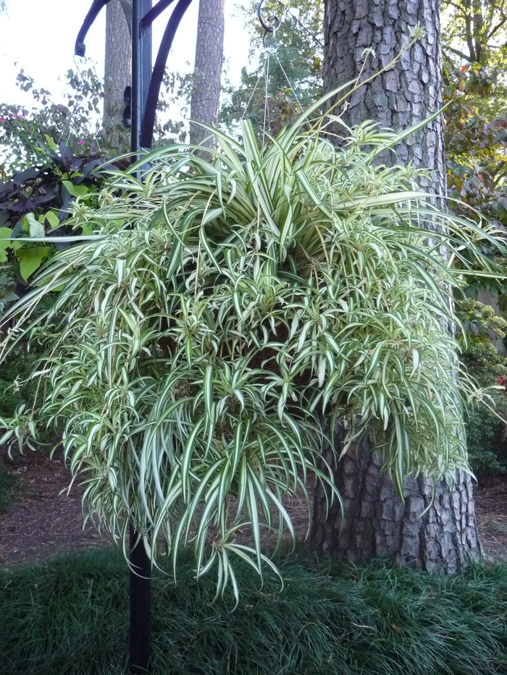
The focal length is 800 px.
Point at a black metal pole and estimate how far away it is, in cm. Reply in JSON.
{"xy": [140, 607], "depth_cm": 177.9}
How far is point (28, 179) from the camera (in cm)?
215.6
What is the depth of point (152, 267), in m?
1.43
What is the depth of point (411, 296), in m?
1.43
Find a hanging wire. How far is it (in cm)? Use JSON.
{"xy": [266, 95], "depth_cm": 163.9}
